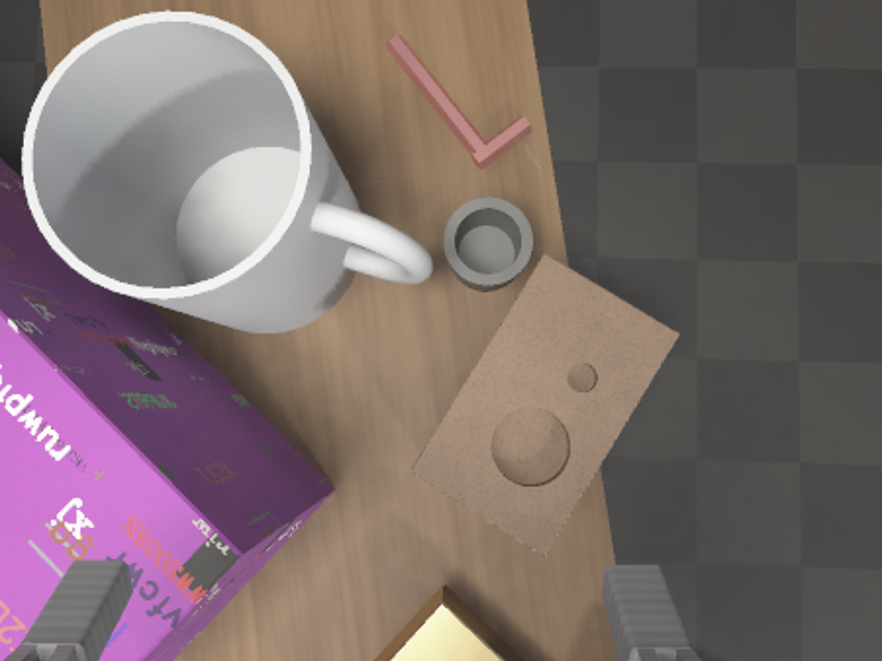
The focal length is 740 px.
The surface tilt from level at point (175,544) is 0 deg.
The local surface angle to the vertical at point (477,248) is 90 deg.
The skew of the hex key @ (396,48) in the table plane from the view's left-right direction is 53 deg.
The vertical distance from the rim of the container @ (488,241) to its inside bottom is 2.4 cm.
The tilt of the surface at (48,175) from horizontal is 90 deg.
